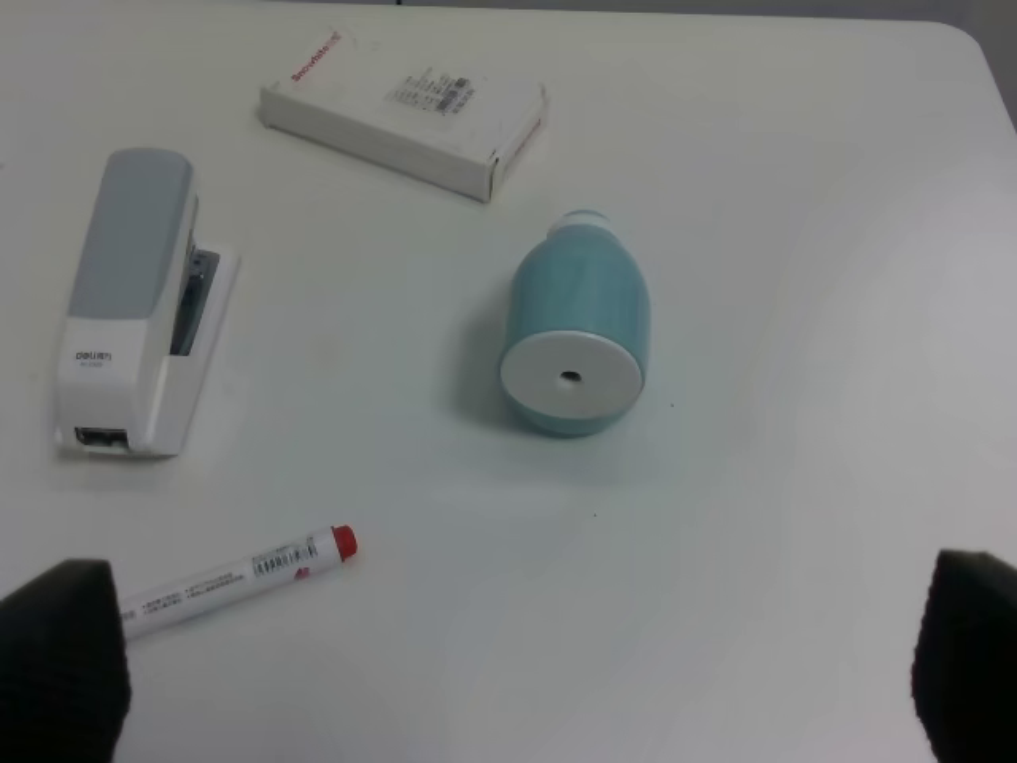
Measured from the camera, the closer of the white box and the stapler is the stapler.
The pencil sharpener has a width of 60 mm.
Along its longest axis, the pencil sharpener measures 102 mm.
